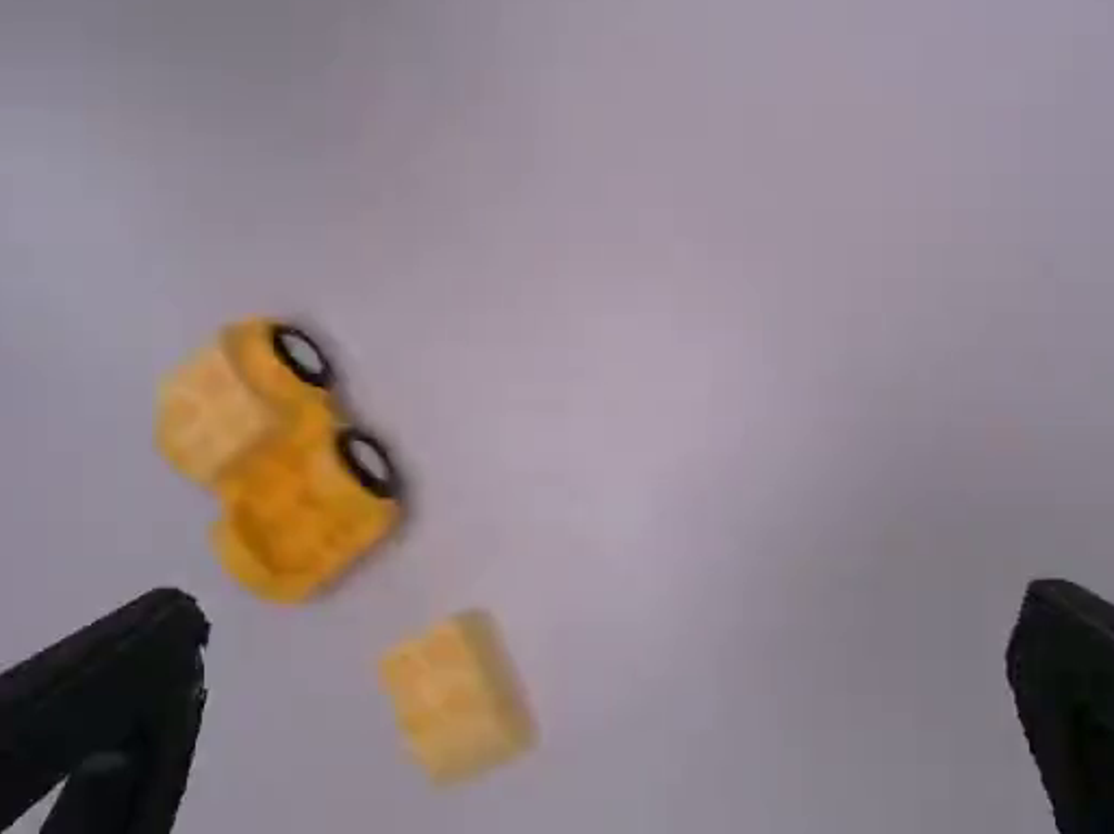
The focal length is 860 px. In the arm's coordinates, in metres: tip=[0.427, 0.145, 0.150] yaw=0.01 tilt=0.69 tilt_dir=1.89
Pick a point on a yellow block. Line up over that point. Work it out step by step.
Yellow block: at (452, 687)
Where the gripper would land: (759, 541)
Offset right in the image ≈ -0.097 m
Offset up in the image ≈ -0.045 m
Image right, in the arm's axes = (cos(yaw), sin(yaw)) = (cos(0.01), sin(0.01)) = (1.000, 0.010)
Image up, in the arm's axes = (-sin(yaw), cos(yaw)) = (-0.010, 1.000)
Move = offset right × image right + offset up × image up = -0.097 × (1.000, 0.010) + (-0.045) × (-0.010, 1.000) = (-0.097, -0.046) m
Goal = tip + move = (0.427, 0.145) + (-0.097, -0.046) = (0.330, 0.099) m
Length of the move = √((-0.097)² + (-0.046)²) = 0.107 m
Lined up before the move (within 0.02 m)? 0.107 ≥ 0.02, so no
